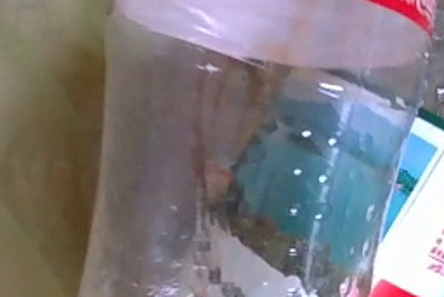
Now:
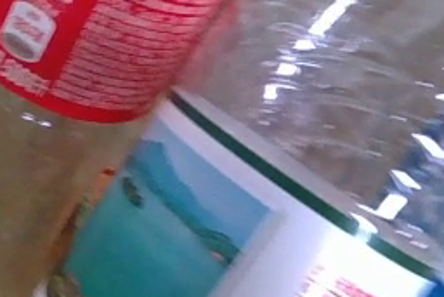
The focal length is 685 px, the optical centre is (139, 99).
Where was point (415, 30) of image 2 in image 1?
out of view
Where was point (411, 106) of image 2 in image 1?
out of view
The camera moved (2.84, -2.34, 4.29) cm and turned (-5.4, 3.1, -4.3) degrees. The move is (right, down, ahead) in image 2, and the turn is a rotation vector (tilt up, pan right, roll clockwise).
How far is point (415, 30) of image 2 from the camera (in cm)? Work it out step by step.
Match in image 1: out of view, so can't triangulate
Depth ≈ 12.7 cm
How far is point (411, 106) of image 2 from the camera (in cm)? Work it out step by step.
Match in image 1: out of view, so can't triangulate
Depth ≈ 12.5 cm
